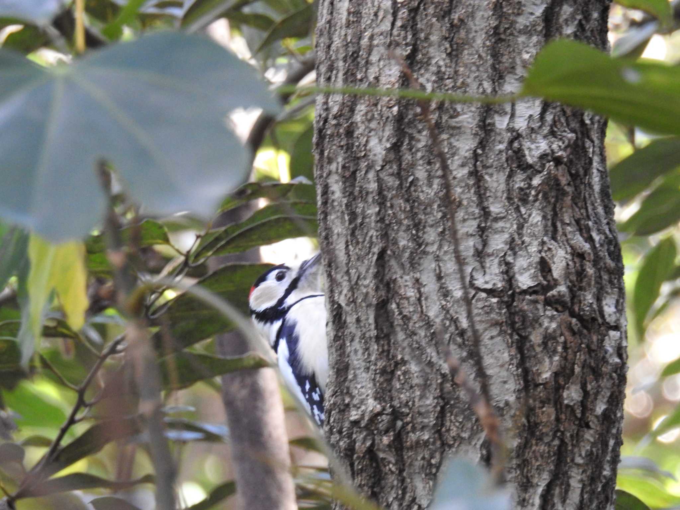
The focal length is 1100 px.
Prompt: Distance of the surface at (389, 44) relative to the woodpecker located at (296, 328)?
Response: ~390 millimeters.

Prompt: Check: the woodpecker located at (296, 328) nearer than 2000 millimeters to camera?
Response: Yes.

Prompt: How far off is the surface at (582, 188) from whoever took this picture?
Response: ~604 millimeters.

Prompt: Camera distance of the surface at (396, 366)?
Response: ~602 millimeters.

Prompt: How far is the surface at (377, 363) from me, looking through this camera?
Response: ~605 millimeters.

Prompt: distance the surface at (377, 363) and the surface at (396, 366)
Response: ~11 millimeters.

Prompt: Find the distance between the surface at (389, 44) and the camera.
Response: ~614 millimeters.

